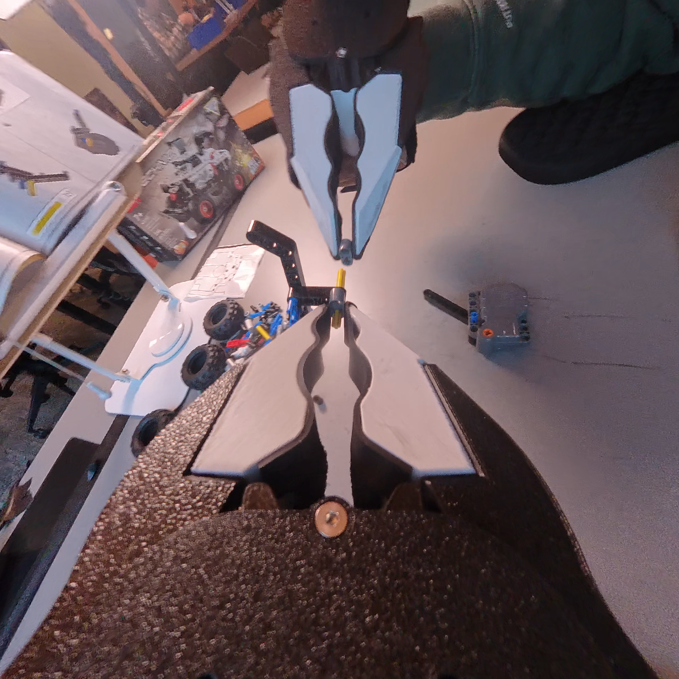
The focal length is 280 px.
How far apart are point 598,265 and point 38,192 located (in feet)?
1.609

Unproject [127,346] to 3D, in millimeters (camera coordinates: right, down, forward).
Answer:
(-347, 11, 467)

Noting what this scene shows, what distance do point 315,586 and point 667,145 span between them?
1.314ft

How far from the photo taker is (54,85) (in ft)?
1.004

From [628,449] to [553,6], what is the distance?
1.047 feet

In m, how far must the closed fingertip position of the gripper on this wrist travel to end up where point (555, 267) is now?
0.200

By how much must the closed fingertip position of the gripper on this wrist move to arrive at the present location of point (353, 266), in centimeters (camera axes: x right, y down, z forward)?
(1.7, -7.2, 18.5)

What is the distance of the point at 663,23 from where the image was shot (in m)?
0.221

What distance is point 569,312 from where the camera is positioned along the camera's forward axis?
0.697 feet

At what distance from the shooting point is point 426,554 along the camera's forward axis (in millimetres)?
48

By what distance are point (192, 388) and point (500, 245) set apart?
352 millimetres

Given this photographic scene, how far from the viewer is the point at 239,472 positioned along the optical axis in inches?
2.51

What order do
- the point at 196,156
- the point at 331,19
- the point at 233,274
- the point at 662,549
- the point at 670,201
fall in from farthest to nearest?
the point at 196,156, the point at 233,274, the point at 670,201, the point at 331,19, the point at 662,549

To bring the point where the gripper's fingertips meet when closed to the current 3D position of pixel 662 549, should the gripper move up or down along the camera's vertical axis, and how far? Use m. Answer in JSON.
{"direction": "down", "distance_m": 0.118}

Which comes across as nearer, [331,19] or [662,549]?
[662,549]

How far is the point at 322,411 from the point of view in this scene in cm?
25.9

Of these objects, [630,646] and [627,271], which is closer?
[630,646]

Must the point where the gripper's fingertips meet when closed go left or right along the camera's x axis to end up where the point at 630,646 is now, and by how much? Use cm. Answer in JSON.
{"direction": "right", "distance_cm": 4.3}

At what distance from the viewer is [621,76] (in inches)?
9.90

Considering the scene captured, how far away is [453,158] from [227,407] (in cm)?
40.6

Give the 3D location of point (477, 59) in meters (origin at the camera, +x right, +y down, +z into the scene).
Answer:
(0.111, -0.224, 0.229)

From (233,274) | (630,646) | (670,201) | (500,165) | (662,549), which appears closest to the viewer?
(630,646)

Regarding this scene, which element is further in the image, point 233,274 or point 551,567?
point 233,274

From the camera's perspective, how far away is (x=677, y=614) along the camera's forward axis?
13.0cm

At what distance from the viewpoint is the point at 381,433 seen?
7.3 cm

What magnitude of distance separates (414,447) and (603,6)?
362mm

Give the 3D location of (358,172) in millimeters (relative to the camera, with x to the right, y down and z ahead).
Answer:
(11, -96, 163)
